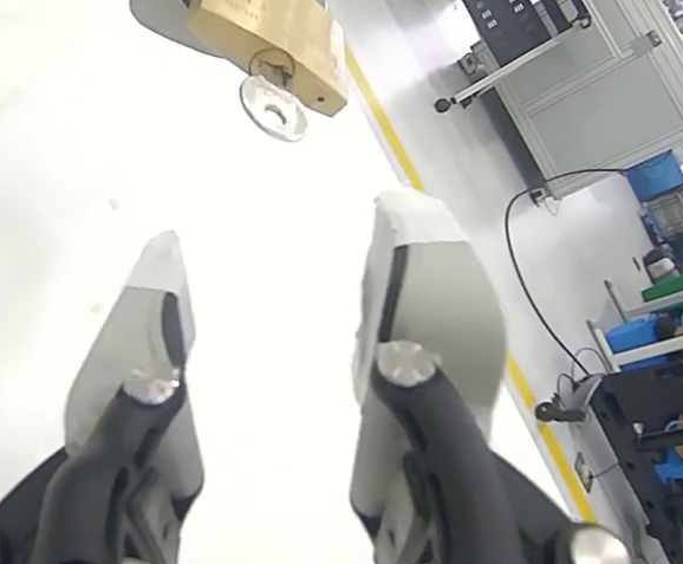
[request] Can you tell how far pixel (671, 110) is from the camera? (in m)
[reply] 2.75 metres
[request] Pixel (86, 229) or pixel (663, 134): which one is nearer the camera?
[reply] Pixel (86, 229)
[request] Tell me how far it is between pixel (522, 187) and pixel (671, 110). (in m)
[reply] 0.78 metres
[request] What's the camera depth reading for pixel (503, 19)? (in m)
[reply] 2.56 metres
